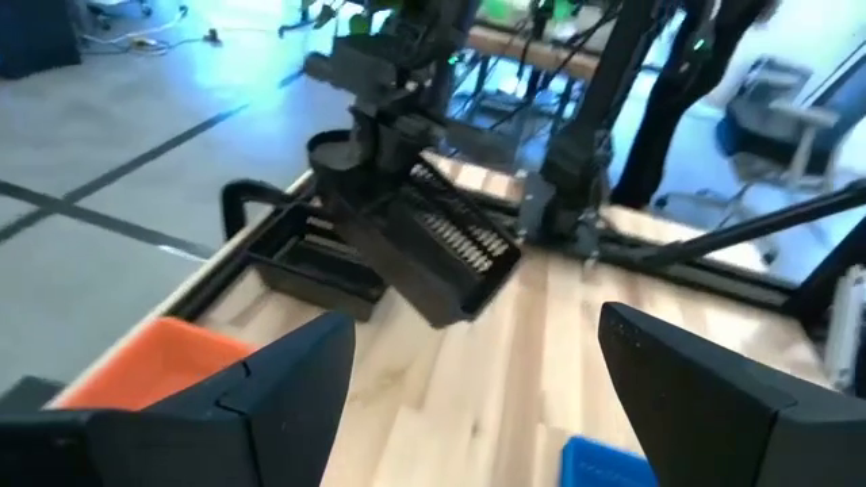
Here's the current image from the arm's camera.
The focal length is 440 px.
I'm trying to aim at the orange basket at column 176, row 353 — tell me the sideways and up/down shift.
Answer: Left: 22.6 cm; down: 14.8 cm.
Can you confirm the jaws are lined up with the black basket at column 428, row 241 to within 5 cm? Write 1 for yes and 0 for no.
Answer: 0
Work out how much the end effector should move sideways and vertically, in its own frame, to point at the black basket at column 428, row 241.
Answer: Left: 1.9 cm; down: 6.8 cm.
